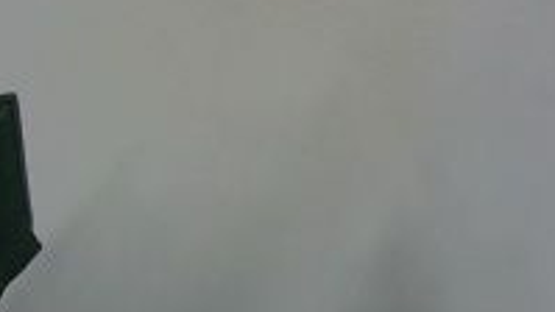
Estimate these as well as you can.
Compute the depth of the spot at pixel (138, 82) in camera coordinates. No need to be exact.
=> roughly 9 in
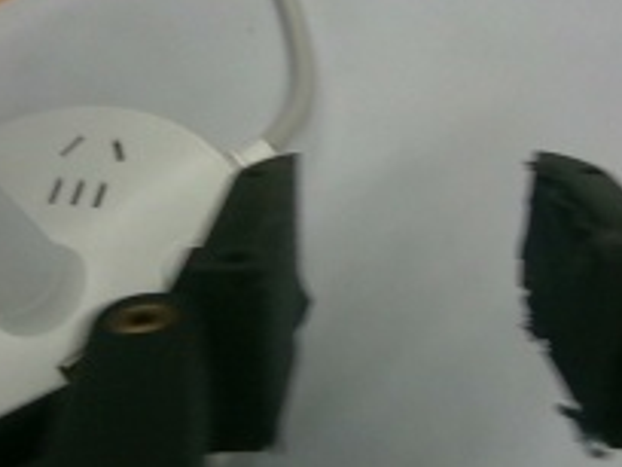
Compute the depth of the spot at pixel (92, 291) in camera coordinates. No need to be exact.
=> roughly 7 in
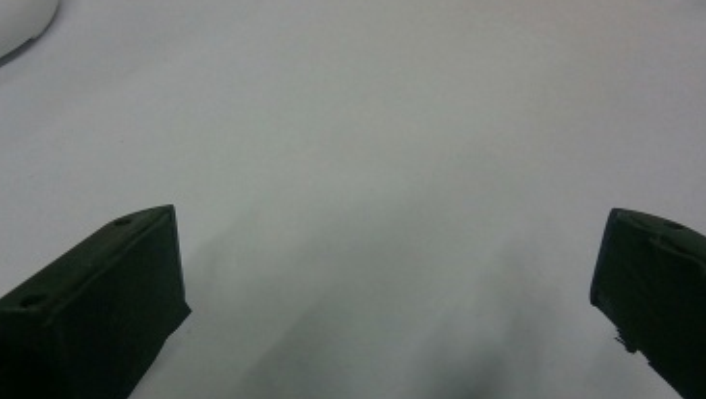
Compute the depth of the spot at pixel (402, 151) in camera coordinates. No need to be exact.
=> roughly 7 in
